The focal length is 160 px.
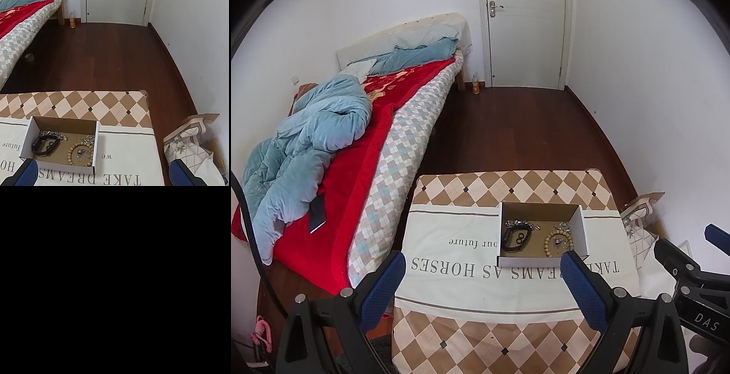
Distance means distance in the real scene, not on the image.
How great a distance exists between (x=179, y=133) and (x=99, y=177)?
0.524 meters

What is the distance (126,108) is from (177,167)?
0.417 meters

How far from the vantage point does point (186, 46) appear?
1188mm

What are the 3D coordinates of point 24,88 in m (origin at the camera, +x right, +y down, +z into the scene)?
(-0.721, -0.057, 1.131)

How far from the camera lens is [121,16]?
2.051 m

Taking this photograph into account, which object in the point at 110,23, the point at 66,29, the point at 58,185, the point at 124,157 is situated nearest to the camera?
the point at 58,185

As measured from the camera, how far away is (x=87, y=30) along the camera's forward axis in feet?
6.196

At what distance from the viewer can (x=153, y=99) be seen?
1.177 m

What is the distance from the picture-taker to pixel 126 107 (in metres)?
0.513

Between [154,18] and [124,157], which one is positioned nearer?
[124,157]

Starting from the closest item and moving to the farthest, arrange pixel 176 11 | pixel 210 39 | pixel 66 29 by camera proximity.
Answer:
1. pixel 210 39
2. pixel 176 11
3. pixel 66 29

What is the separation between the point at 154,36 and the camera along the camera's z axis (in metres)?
1.938

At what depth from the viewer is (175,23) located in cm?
134.7

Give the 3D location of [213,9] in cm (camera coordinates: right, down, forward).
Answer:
(64.7, -56.8, 78.0)

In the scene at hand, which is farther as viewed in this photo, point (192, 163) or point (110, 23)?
point (110, 23)

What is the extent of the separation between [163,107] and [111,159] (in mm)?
840

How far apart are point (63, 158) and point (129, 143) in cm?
18.5

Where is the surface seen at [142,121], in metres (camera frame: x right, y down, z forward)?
(0.087, 0.088, 0.480)

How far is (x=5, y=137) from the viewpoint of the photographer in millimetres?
387

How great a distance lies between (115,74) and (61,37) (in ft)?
2.928

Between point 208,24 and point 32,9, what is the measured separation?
4.576 feet

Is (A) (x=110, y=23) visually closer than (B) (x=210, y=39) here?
No

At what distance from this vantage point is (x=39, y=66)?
132.7 cm
